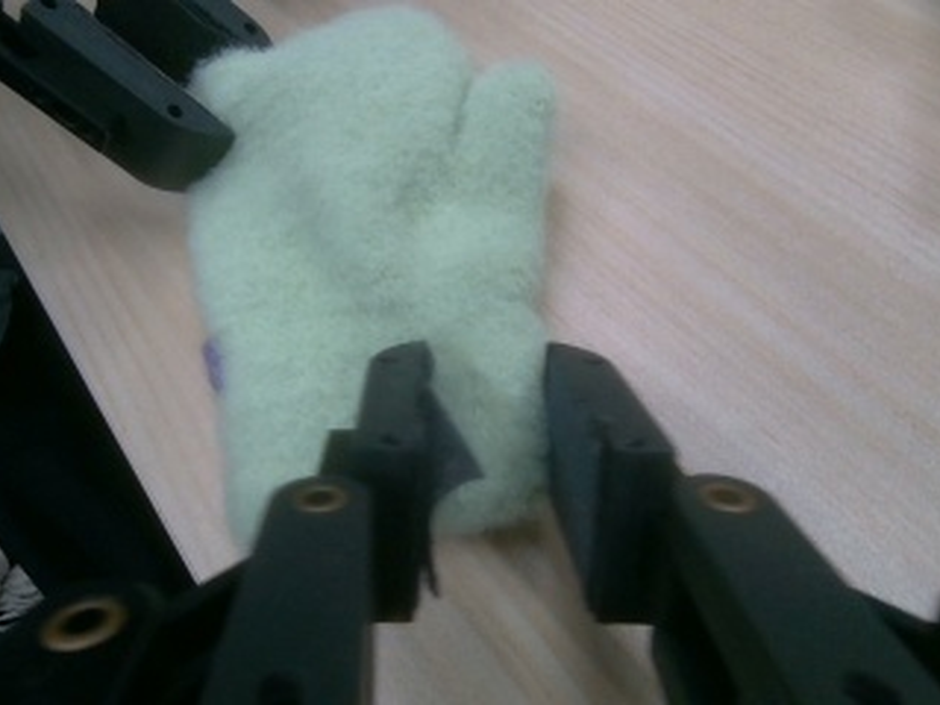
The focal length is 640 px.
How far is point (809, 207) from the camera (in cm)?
12.6
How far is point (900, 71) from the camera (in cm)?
13.5
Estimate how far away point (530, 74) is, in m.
0.11
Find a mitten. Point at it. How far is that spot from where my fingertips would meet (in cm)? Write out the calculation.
Where the fingertips would meet: at (475, 389), depth ≈ 11.2 cm
Mitten: at (377, 221), depth ≈ 9.9 cm
Forward = object depth - fingertip depth = 9.9 - 11.2 = -1.3 cm
Right of the fingertips ≈ -1.6 cm
Down from the fingertips ≈ -2.7 cm
Total distance = sqrt(forward^2 + right^2 + down^2) = sqrt((-1.3)^2 + (-1.6)^2 + (-2.7)^2) = 3.4 cm
